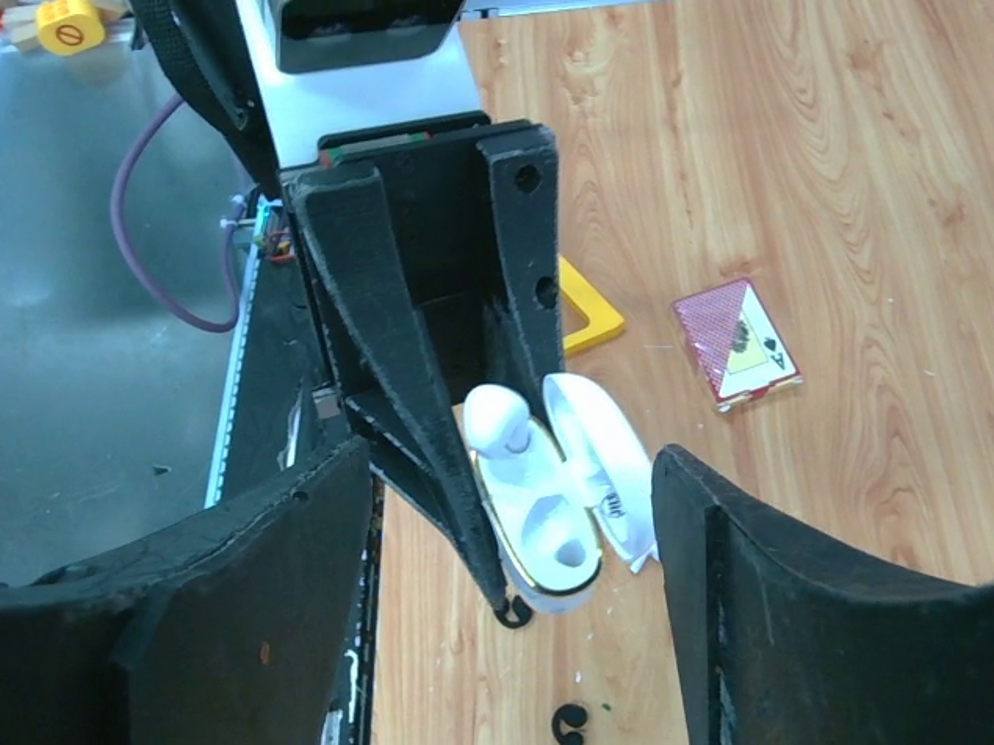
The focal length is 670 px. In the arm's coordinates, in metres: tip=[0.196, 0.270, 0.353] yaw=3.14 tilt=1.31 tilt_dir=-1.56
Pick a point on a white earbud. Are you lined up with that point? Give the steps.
White earbud: pixel (495, 406)
Where the gripper would land if lowered vertically: (520, 484)
Offset right in the image ≈ -0.005 m
Offset up in the image ≈ 0.018 m
Image right, in the arm's axes = (cos(yaw), sin(yaw)) = (cos(3.14), sin(3.14)) = (-1.000, 0.002)
Image up, in the arm's axes = (-sin(yaw), cos(yaw)) = (-0.002, -1.000)
Move = offset right · image right + offset up · image up = -0.005 · (-1.000, 0.002) + 0.018 · (-0.002, -1.000) = (0.005, -0.018) m
Target = tip + move = (0.196, 0.270) + (0.005, -0.018) = (0.201, 0.252) m
Length of the move = √(0.005² + (-0.018)²) = 0.019 m
Lined up (within 0.02 m)? 0.019 < 0.02, so yes
